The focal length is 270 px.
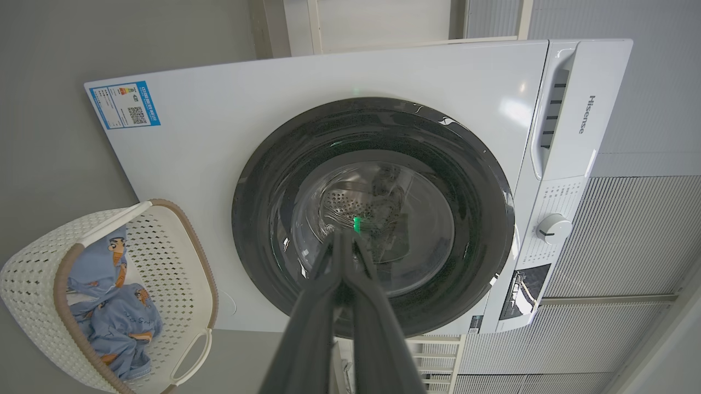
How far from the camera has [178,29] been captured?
2.032ft

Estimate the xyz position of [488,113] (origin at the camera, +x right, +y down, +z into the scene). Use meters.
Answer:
(0.187, -0.106, 0.362)

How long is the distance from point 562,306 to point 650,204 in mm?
752

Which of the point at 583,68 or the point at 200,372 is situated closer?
the point at 583,68

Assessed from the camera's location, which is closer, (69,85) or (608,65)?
(608,65)

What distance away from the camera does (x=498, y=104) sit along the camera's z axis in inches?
14.02

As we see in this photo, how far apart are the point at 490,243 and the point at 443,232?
7.5cm

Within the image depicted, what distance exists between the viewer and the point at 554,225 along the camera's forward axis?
1.426 feet

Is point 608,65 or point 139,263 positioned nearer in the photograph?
point 608,65

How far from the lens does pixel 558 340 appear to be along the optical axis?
1702 mm

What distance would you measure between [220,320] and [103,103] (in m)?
0.511

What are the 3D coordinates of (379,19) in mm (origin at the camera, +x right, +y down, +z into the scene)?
(105, -623, 962)

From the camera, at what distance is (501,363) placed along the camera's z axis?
1851mm

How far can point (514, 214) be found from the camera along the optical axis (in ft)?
1.346

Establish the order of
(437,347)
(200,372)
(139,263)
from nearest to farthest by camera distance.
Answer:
(139,263)
(200,372)
(437,347)

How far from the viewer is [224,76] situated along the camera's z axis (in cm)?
36.6

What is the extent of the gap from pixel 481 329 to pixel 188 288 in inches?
24.07

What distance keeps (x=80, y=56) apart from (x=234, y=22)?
1.749ft

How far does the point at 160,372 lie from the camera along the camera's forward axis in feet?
1.376

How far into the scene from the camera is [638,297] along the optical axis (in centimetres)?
146.4

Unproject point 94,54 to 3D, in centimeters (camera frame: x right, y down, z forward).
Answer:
(-42.5, -22.8, 42.5)

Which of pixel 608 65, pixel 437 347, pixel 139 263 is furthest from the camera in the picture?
pixel 437 347

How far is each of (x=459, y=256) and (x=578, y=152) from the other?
236mm
